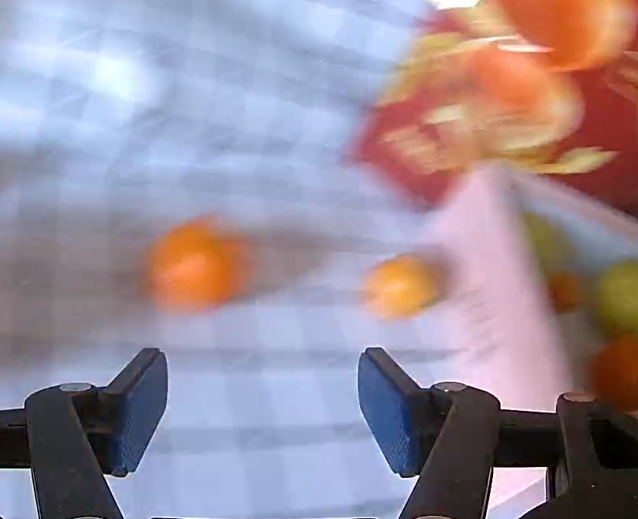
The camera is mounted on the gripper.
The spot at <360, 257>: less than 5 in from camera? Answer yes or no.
no
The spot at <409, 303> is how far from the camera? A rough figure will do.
It's 31 cm away.
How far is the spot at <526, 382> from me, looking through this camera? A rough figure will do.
Roughly 27 cm from the viewpoint.
